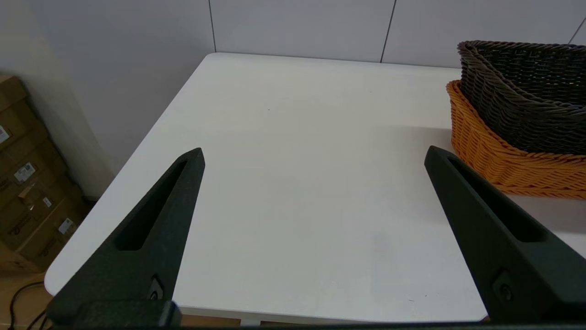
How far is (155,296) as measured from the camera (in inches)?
2.80

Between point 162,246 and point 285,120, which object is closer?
point 162,246

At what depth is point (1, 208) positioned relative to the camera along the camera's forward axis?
34.07 inches

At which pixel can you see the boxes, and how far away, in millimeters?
(27, 192), 944 millimeters

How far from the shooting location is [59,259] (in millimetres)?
289

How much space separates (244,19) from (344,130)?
36.6cm

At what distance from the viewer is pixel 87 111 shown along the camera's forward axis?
33.38 inches

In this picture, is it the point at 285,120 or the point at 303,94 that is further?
the point at 303,94

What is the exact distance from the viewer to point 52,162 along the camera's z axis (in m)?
1.02

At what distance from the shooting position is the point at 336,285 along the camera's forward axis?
0.940 ft

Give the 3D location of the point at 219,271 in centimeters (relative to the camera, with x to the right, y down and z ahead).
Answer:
(-7.8, 10.1, 29.1)

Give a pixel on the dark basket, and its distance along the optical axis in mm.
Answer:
(526,96), 326 mm

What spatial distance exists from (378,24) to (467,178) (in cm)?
63.9

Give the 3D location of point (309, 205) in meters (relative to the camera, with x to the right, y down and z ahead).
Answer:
(0.015, 0.044, 0.362)

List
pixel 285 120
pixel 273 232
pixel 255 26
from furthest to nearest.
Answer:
pixel 255 26 → pixel 285 120 → pixel 273 232

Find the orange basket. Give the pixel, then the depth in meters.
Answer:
(503, 161), 0.333 meters

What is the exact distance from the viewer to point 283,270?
0.967 ft

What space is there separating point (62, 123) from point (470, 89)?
1141 millimetres

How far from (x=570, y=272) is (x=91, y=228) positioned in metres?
0.38

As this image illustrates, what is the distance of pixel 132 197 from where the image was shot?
13.97 inches
